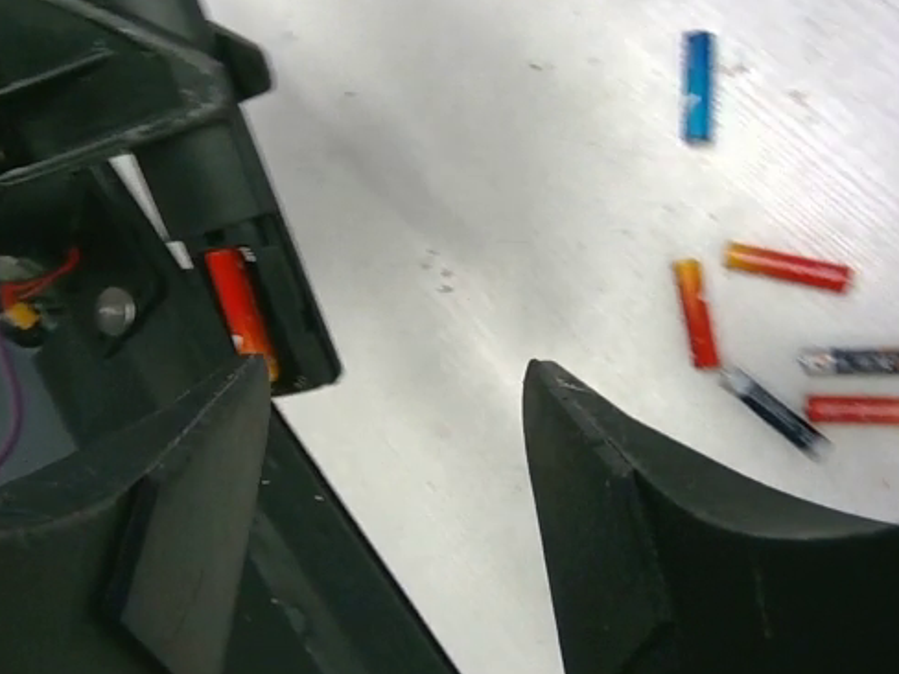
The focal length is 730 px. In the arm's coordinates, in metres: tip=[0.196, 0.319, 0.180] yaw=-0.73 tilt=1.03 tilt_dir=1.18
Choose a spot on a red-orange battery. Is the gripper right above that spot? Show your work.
Red-orange battery: at (822, 275)
Where the gripper would land: (603, 353)
Error right in the picture ≈ 0.082 m
Error up in the picture ≈ 0.030 m
Picture right, in the arm's axes = (cos(yaw), sin(yaw)) = (cos(-0.73), sin(-0.73)) = (0.745, -0.667)
Picture up, in the arm's axes = (-sin(yaw), cos(yaw)) = (0.667, 0.745)
Move = error right * picture right + error up * picture up = 0.082 * (0.745, -0.667) + 0.030 * (0.667, 0.745) = (0.081, -0.032) m
Target = tip + move = (0.196, 0.319) + (0.081, -0.032) = (0.277, 0.287) m
Distance to move = sqrt(0.081^2 + (-0.032)^2) = 0.087 m
Lined up (within 0.02 m)? 0.087 >= 0.02, so no
